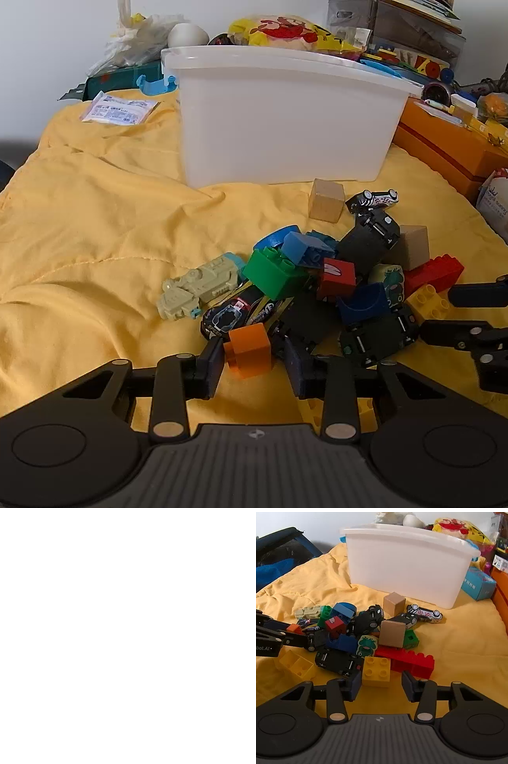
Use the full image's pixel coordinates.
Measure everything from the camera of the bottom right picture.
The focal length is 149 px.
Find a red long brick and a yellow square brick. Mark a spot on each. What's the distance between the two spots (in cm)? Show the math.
Red long brick: at (408, 662), depth ≈ 17.2 cm
Yellow square brick: at (377, 671), depth ≈ 16.7 cm
Difference across the image ≈ 3.7 cm
Depth difference = 17.2 - 16.7 = 0.5 cm
Total distance = sqrt(difference across the image^2 + depth difference^2) = sqrt(3.7^2 + 0.5^2) = 3.7 cm
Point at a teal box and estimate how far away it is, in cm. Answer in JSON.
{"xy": [478, 583], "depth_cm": 31.6}
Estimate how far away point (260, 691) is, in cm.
14.2
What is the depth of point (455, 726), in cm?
4.7
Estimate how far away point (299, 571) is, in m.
0.386
